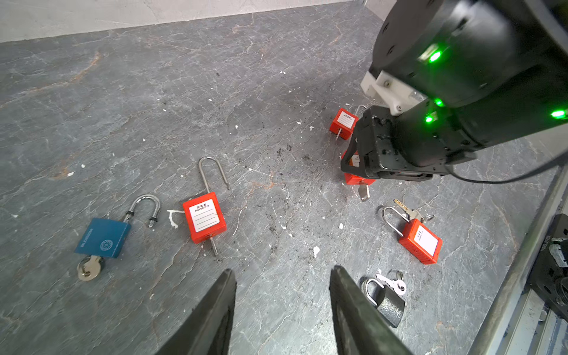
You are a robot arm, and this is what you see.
closest to cam between the blue padlock near (x=103, y=238) and the key near (x=364, y=190)?
A) the blue padlock
B) the key
Answer: A)
Ranking the surface at (x=510, y=335) and the surface at (x=498, y=221) by distance from the camera, which comes out farther?
A) the surface at (x=510, y=335)
B) the surface at (x=498, y=221)
Answer: B)
How far away does the surface at (x=246, y=219) sit from the point where this was shot?
A) 0.175 m
B) 0.263 m
Answer: B)
Need depth of the surface at (x=224, y=187) from the camera.
A) 0.278 m
B) 0.465 m
Answer: A)
Does the surface at (x=258, y=207) lie beyond 0.1 m of the camera?
A) Yes
B) No
Answer: A)
Need depth of the surface at (x=74, y=128) from the camera.
A) 0.514 m
B) 0.273 m
Answer: B)
Distance from the key near (x=364, y=190) to the blue padlock near (x=103, y=238)?
A) 0.324 m
B) 0.078 m
C) 0.660 m
D) 0.159 m
Answer: A)
